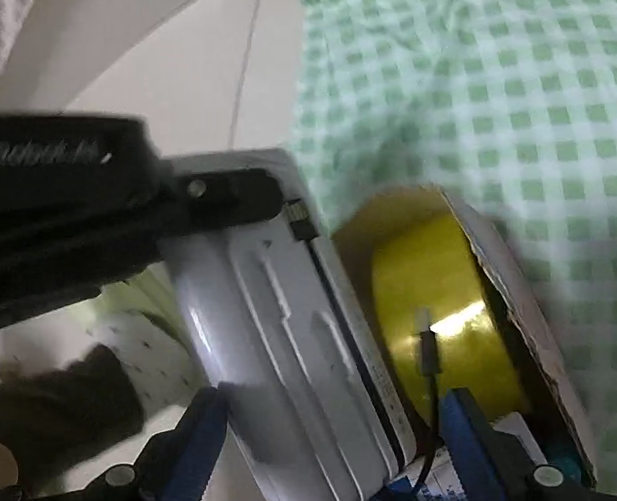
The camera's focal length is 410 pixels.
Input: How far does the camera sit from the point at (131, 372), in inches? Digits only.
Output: 11.5
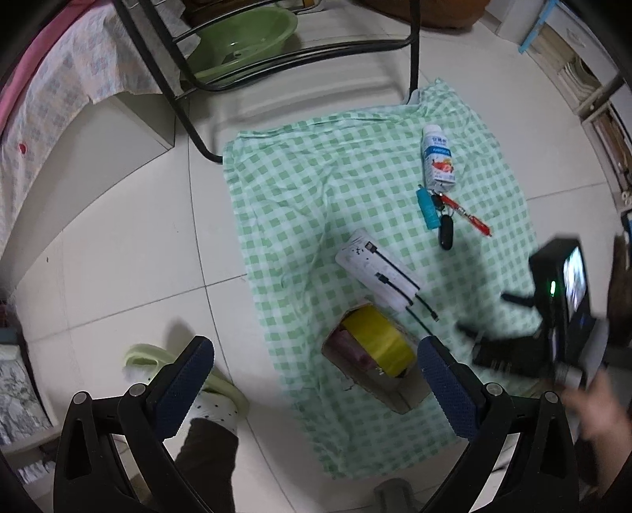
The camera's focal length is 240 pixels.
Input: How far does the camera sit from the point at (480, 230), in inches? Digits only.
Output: 13.9
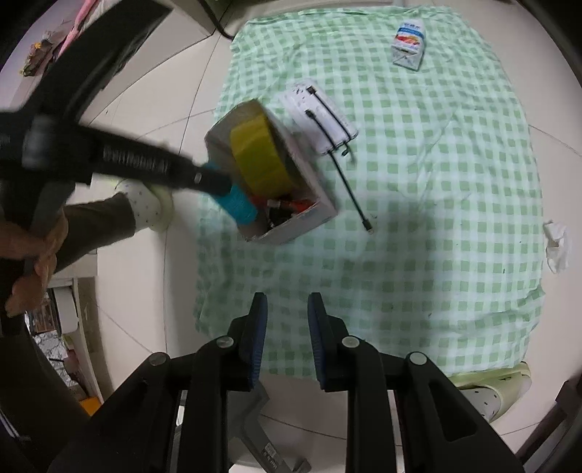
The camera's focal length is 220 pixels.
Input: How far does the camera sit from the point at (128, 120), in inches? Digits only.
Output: 20.3
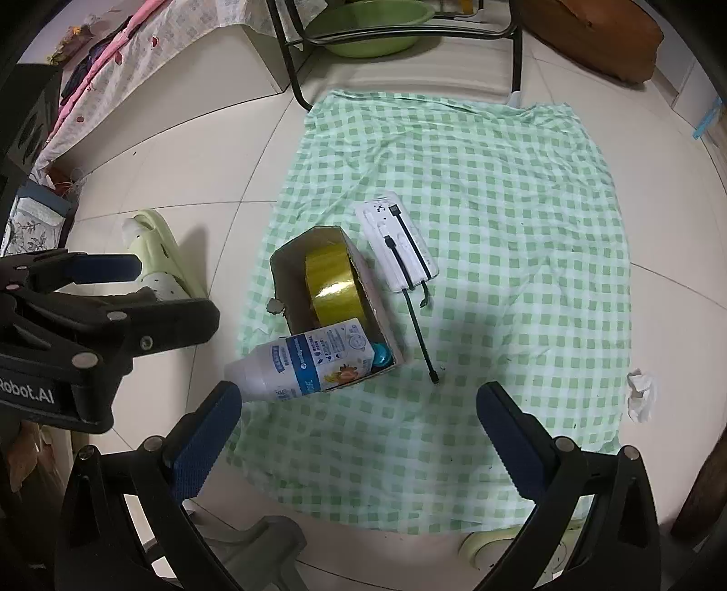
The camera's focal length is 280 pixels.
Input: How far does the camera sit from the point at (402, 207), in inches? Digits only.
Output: 13.8
